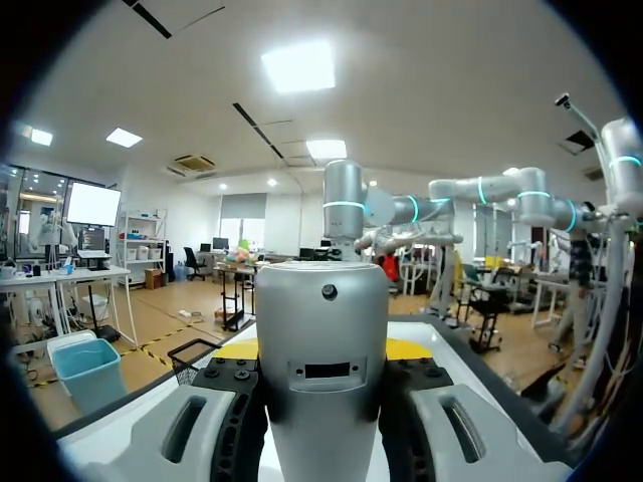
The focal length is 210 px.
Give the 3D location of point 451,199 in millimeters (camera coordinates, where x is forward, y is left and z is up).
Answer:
(696, -476, 187)

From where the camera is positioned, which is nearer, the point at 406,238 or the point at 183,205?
the point at 406,238

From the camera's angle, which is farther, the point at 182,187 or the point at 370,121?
the point at 182,187

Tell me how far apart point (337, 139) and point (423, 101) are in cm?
144.7

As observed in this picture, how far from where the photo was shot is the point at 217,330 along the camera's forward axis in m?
2.10

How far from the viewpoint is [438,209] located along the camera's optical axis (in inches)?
28.23

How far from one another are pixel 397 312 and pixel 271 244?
3.36 meters

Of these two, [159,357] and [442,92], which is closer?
[159,357]

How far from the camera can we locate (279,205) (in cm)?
511.9

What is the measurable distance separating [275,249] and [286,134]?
2.96 m

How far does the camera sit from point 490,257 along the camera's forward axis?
11.655 feet

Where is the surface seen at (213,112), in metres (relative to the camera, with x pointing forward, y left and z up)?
(1.949, 1.387, 1.667)

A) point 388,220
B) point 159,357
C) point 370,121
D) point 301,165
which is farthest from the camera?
point 301,165

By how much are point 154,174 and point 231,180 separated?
1960 mm

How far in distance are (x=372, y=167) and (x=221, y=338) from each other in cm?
374.7

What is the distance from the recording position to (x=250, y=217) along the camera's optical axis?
5185 millimetres

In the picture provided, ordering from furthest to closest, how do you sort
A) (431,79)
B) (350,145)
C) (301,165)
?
(301,165)
(350,145)
(431,79)

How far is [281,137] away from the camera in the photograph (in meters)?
2.81

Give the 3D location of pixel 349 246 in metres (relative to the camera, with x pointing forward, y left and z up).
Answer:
(0.490, -0.052, 0.004)

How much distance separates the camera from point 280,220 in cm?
509.9

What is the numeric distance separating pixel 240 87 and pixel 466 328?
3.36m

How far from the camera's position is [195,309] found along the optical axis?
2.60 meters

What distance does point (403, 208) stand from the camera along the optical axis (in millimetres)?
681
